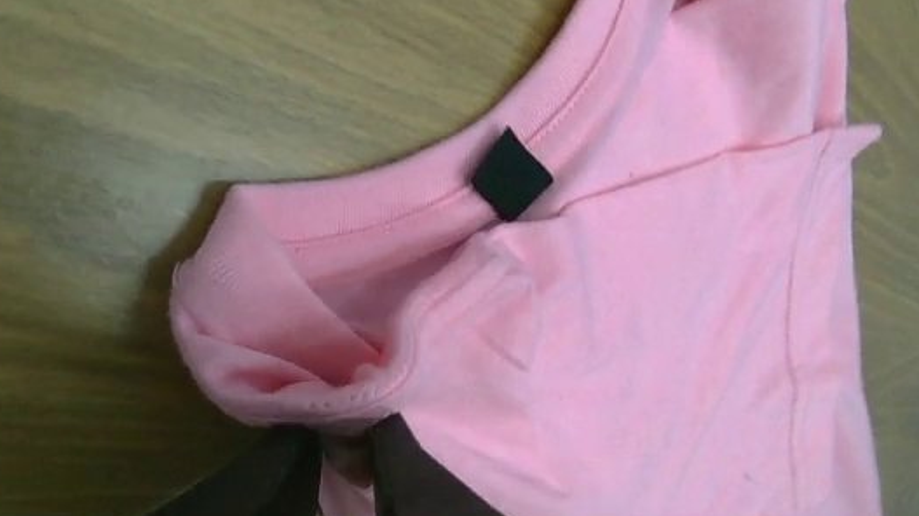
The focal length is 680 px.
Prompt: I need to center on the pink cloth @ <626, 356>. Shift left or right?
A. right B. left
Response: A.

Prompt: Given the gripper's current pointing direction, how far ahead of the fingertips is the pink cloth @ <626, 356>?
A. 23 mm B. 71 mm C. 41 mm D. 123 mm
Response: C.

